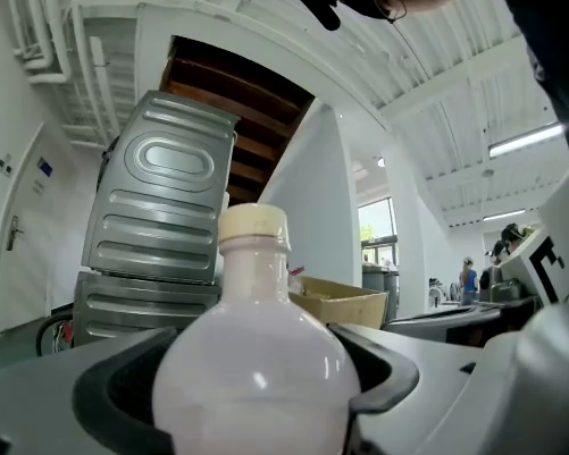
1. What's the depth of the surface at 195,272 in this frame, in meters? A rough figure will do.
0.53 m
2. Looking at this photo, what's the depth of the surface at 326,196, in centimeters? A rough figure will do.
129 cm
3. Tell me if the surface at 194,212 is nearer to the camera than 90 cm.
yes
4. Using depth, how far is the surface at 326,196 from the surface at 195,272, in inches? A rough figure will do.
42 in
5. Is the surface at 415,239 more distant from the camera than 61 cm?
yes
